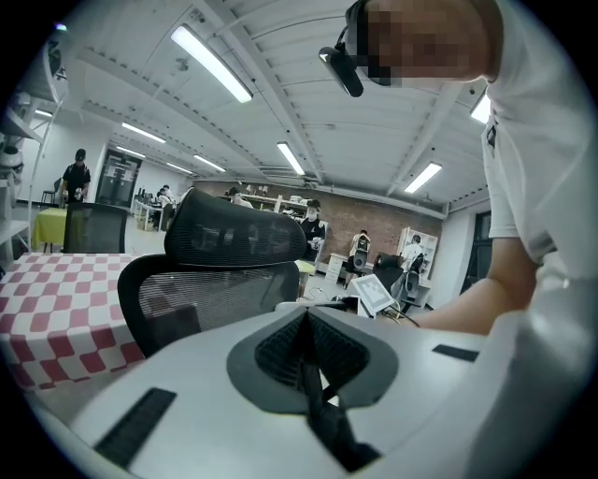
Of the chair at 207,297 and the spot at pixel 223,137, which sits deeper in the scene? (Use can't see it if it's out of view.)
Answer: I think the spot at pixel 223,137.
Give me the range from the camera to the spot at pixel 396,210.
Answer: The depth is 3.65 m.
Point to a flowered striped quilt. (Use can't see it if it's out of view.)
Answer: can't see it
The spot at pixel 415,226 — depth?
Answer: I'd estimate 3.46 m.
